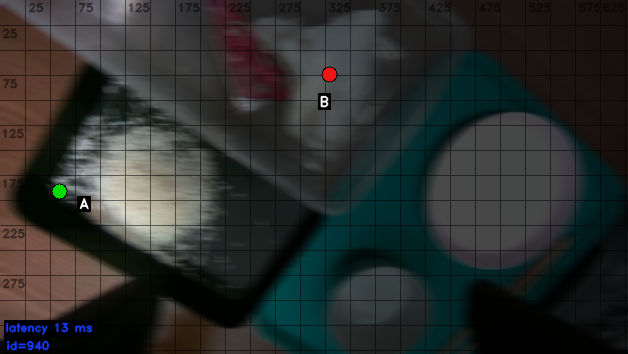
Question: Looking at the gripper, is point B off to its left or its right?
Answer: right

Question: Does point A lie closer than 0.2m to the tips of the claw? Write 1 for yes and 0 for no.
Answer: 0

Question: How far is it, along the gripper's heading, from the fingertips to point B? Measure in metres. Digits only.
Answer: 0.238

